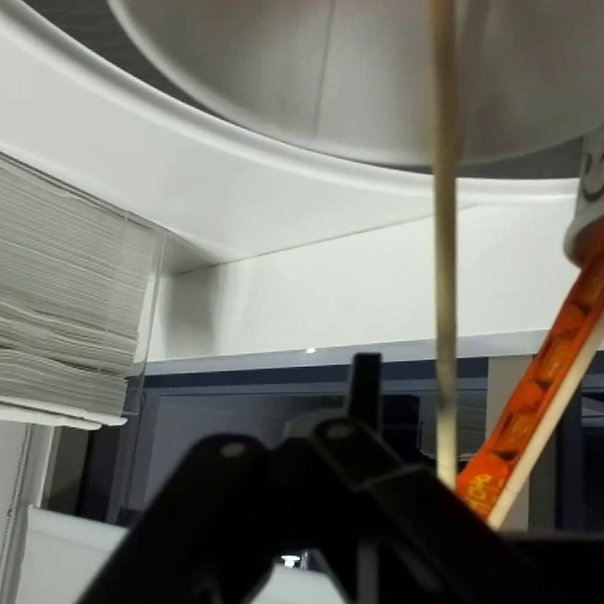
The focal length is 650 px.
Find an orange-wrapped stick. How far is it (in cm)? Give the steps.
Position in the image: (495, 474)
Edge pixels: (544, 343), (587, 366)
Apparent size = √((587 - 544)² + (366 - 343)²) = 49 px
Actual size ≈ 1.5 cm
Depth = focal length · actual size / apparent size = 650 · 1.5 / 49 = 19.9 cm
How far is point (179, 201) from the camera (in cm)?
54.0
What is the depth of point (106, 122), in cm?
41.2
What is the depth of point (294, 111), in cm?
13.9
